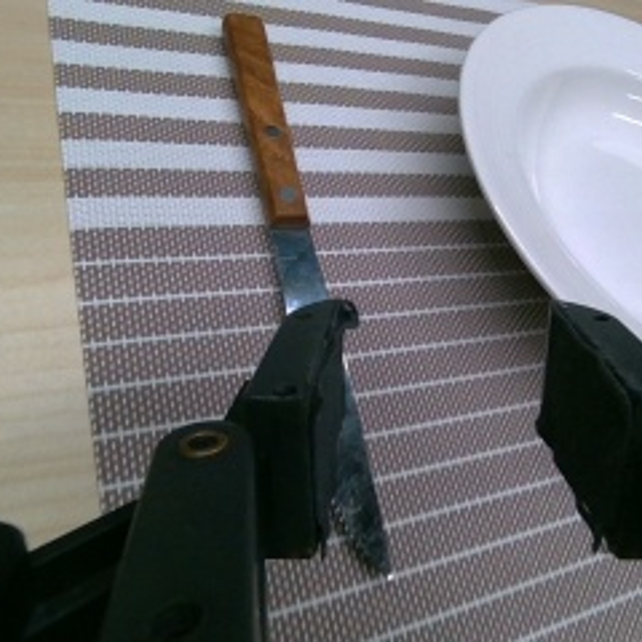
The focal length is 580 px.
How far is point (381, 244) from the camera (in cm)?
20.5
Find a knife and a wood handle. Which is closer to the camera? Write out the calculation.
Knife: at (357, 512), depth ≈ 15.7 cm
Wood handle: at (247, 41), depth ≈ 21.9 cm
Compare the depths: 15.7 < 21.9
Answer: knife
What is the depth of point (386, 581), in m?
0.152
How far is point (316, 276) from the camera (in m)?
0.185
